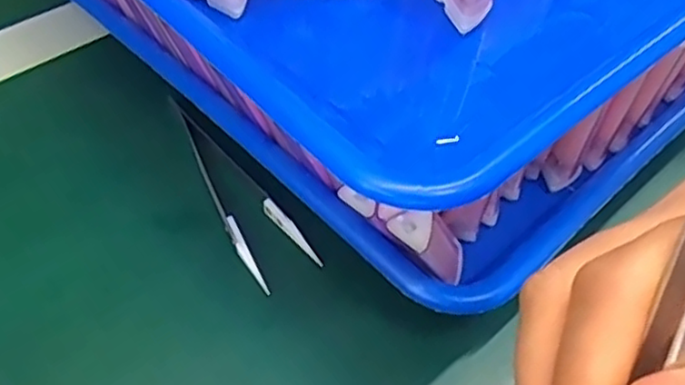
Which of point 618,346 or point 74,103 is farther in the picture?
point 74,103

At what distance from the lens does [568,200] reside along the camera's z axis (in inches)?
12.60

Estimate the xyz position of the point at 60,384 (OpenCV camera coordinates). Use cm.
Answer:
(-10.5, 7.2, 25.5)

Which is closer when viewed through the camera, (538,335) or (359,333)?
(538,335)

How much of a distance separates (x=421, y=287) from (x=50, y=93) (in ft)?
0.776

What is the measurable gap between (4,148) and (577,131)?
0.278 metres

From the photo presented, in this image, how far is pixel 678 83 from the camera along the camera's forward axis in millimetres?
366

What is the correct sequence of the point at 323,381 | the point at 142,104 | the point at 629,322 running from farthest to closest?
the point at 142,104 → the point at 323,381 → the point at 629,322

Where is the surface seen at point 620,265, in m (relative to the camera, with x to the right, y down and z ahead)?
(0.055, 0.014, 0.135)

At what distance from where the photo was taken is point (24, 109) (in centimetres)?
36.4

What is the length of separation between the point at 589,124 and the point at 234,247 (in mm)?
167

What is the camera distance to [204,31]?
0.231 metres

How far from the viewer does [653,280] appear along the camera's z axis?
0.427 feet

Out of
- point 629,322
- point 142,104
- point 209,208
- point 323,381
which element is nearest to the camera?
point 629,322

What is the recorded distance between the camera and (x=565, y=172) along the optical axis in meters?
0.318

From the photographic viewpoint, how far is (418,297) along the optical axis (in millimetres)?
264

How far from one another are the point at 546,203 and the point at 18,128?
0.882ft

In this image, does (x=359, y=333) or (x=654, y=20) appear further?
(x=654, y=20)

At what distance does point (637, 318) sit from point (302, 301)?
170mm

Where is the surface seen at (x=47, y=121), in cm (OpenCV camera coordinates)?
(-15.4, -3.7, 35.6)

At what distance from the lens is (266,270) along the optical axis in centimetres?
29.0

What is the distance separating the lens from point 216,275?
290 mm

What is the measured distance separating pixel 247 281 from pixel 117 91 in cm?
14.5
